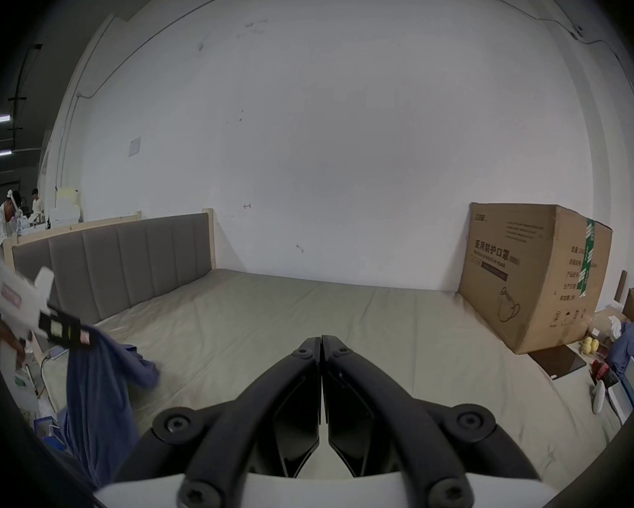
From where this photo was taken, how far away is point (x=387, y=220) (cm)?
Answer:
98.8 centimetres, roughly.
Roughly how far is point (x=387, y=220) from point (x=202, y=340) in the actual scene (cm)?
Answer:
My estimate is 93.7 centimetres.
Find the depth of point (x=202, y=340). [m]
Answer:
Its depth is about 0.533 metres.
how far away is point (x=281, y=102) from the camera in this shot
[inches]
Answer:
It's 37.4 inches away.
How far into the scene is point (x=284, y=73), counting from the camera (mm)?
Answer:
900 millimetres or so.
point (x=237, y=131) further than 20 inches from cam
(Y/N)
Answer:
Y
